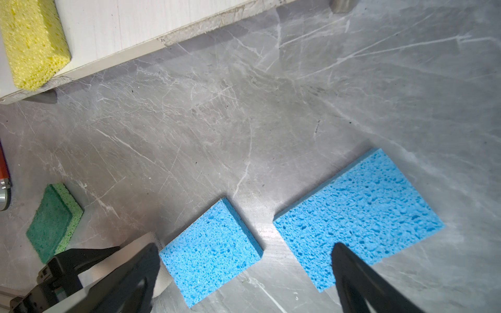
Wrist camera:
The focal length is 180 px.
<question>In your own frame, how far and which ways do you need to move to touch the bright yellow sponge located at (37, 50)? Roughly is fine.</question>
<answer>23cm left, then 10cm up, then 15cm forward</answer>
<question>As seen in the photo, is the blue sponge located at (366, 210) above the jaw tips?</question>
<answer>yes</answer>
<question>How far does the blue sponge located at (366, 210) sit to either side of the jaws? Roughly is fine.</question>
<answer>11cm right</answer>
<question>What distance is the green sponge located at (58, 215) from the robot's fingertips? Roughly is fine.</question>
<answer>approx. 36cm</answer>
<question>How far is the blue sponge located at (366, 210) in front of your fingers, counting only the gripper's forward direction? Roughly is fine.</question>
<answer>approx. 6cm</answer>
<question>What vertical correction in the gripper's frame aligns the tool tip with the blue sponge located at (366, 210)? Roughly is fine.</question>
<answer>3cm down</answer>
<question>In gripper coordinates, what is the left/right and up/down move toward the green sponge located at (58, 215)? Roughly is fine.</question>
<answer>30cm left, then 12cm down</answer>
